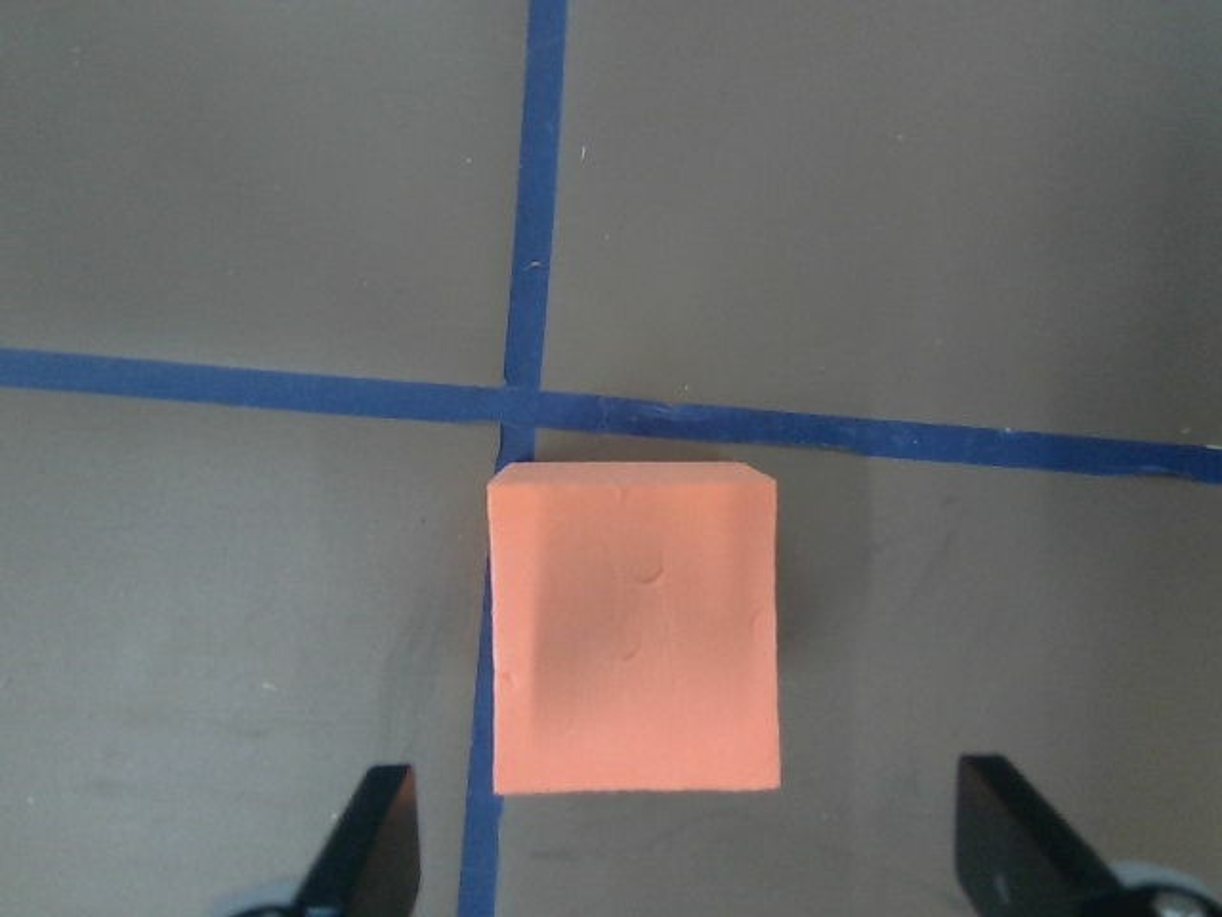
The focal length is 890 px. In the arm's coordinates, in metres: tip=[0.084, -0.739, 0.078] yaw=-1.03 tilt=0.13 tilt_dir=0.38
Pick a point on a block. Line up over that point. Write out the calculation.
Block: pixel (634, 568)
Spot straight below the gripper: (673, 754)
Gap right in the picture: about -0.007 m
Gap up in the picture: about 0.037 m
Picture right, in the arm's axes = (cos(yaw), sin(yaw)) = (cos(-1.03), sin(-1.03)) = (0.515, -0.857)
Picture up, in the arm's axes = (-sin(yaw), cos(yaw)) = (0.857, 0.515)
Move = gap right * picture right + gap up * picture up = -0.007 * (0.515, -0.857) + 0.037 * (0.857, 0.515) = (0.028, 0.025) m
Target = tip + move = (0.084, -0.739) + (0.028, 0.025) = (0.112, -0.714) m
Length of the move = sqrt(0.028^2 + 0.025^2) = 0.038 m
Lined up to begin with (within 0.02 m)? 0.038 >= 0.02, so no
